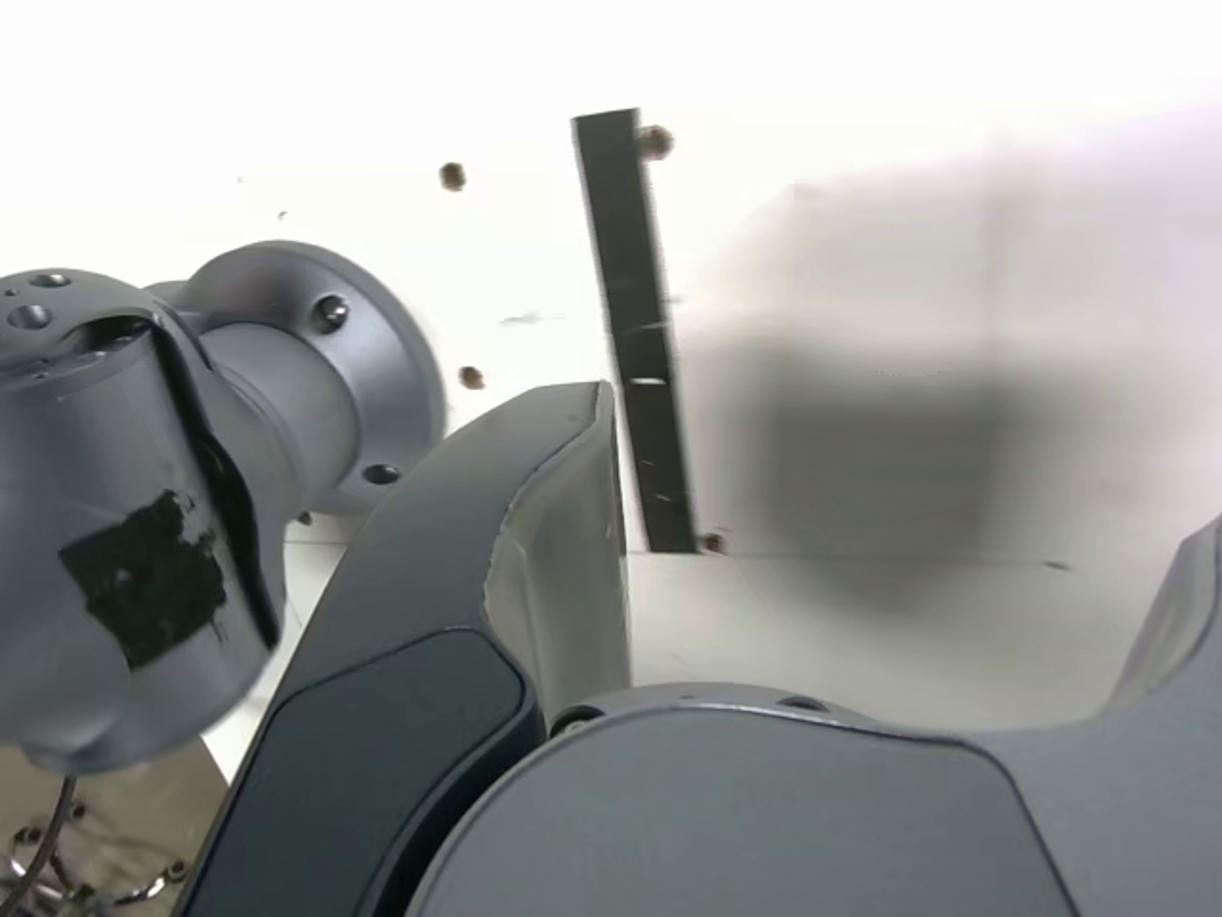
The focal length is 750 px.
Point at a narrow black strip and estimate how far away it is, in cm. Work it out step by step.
Location: (638, 344)
Endpoints: (604, 114), (667, 553)
Apparent size = √((667 - 604)² + (553 - 114)²) = 443 px
Actual size ≈ 14.8 cm
Distance from the camera = focal length × actual size / apparent size = 750 × 14.8 / 443 = 25.1 cm
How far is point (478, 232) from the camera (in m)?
0.23
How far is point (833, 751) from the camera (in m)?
0.06
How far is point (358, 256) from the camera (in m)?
0.25
